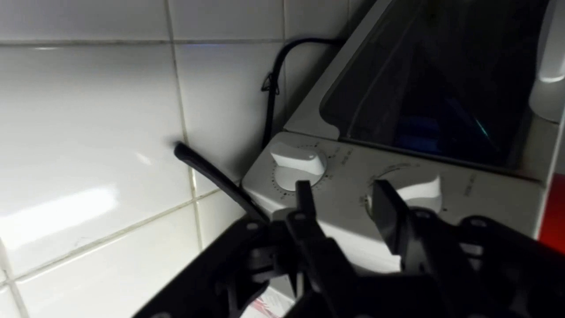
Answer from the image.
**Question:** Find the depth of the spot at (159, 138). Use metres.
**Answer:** Around 0.213 m.

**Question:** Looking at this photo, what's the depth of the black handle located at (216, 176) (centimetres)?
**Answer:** It's about 23.9 cm away.

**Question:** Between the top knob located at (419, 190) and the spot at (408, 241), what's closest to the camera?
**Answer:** The spot at (408, 241) is nearer.

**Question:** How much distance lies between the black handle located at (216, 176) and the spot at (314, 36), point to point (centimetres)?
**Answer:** Roughly 17.5 cm.

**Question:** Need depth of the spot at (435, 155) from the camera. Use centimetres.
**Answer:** I'd say 22.0 cm.

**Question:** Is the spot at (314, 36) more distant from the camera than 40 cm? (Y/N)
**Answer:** N.

